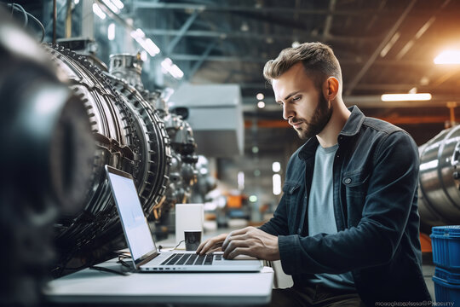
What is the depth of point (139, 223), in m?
1.01
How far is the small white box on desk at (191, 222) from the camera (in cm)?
173.9
